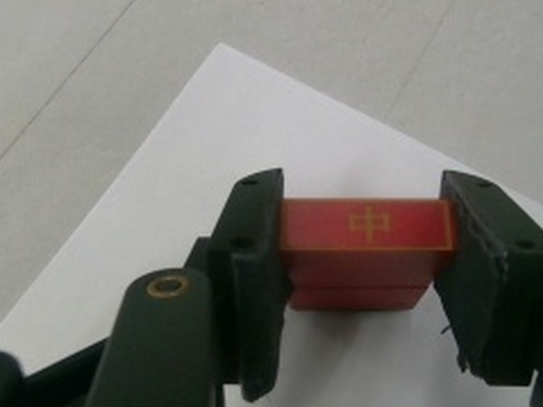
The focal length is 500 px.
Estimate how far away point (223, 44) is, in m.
0.156
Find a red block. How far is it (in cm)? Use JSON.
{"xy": [364, 246], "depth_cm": 8.2}
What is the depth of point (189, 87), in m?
0.150
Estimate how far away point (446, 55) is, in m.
0.159
